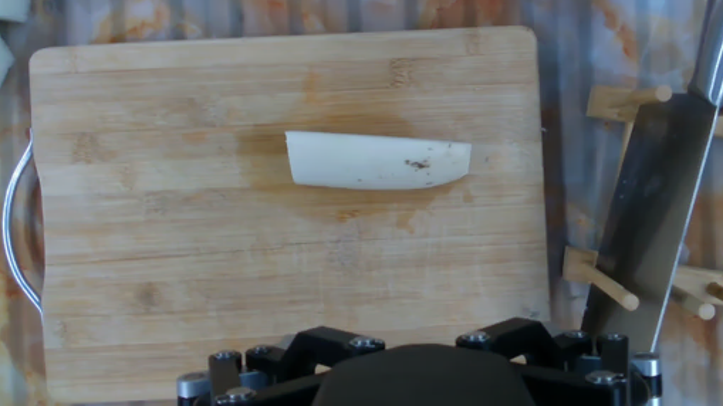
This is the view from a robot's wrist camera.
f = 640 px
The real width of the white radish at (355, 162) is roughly 3.4 centimeters.
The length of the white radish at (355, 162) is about 11.3 centimeters.
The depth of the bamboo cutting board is 42.6 centimeters.
